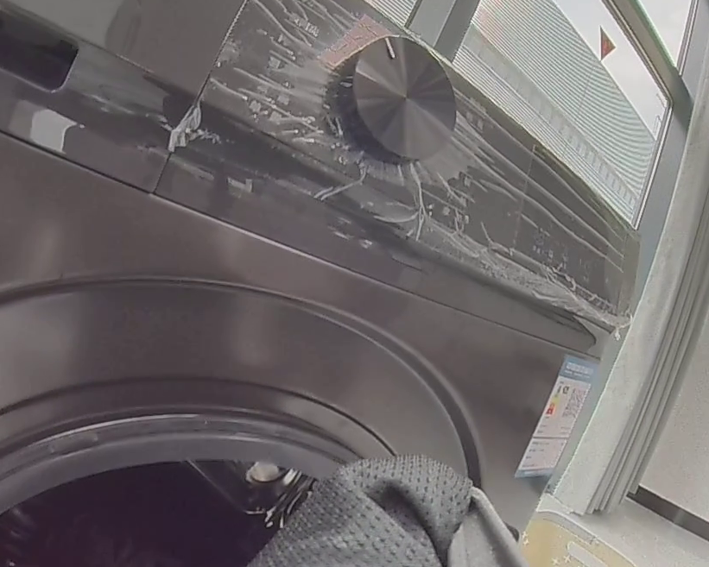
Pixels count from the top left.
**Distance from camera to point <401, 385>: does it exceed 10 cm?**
yes

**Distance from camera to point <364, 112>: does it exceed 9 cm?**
yes

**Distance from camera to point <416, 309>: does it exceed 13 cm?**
yes

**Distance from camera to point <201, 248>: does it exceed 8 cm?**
yes

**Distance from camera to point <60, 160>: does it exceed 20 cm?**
no

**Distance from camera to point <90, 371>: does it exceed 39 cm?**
no

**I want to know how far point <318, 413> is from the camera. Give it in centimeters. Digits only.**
24.0

